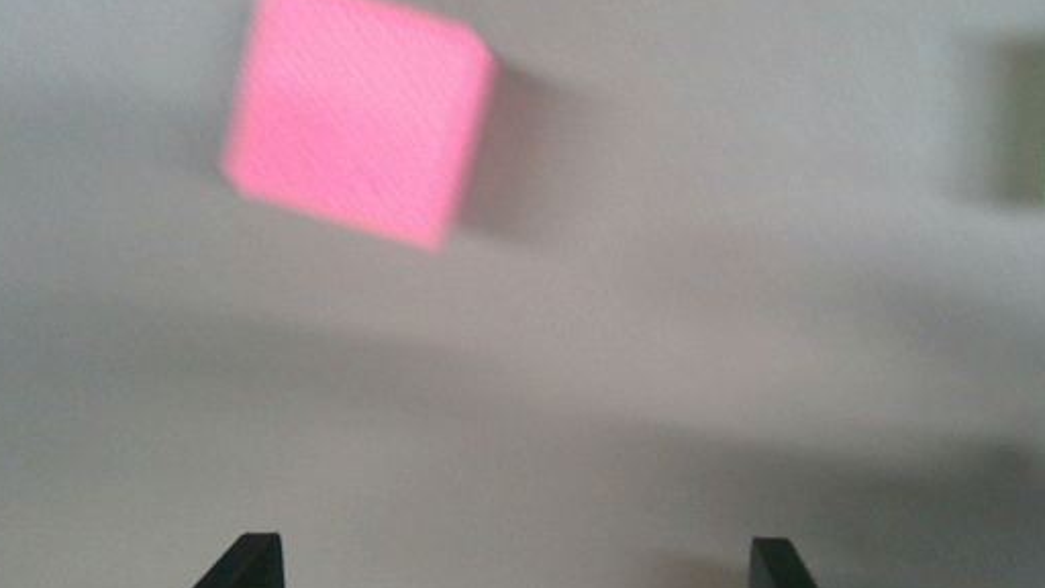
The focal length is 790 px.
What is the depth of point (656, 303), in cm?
29.7
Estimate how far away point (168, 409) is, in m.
0.303
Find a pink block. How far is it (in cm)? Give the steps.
Pixel: (362, 99)
Endpoints: (323, 216), (386, 0)
Apparent size = √((386 − 323)² + (216 − 0)²) = 225 px
Physical size ≈ 6.2 cm
Distance from the camera = focal length × physical size ÷ apparent size = 790 × 6.2 ÷ 225 = 21.8 cm
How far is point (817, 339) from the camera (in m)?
0.301
